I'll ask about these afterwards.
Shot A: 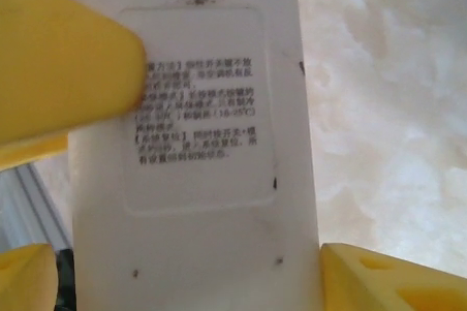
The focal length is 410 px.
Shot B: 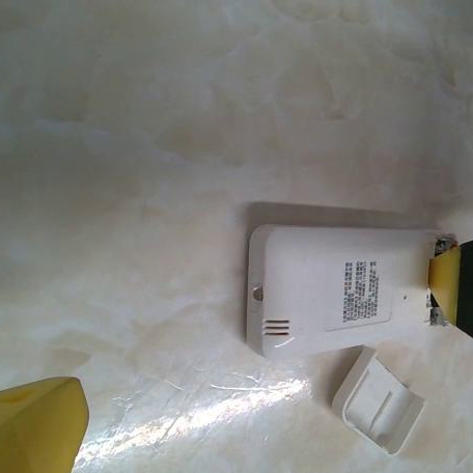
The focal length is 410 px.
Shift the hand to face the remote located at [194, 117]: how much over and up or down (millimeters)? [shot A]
2 to the right / 34 up

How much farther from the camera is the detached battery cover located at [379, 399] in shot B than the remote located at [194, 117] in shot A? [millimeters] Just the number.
130

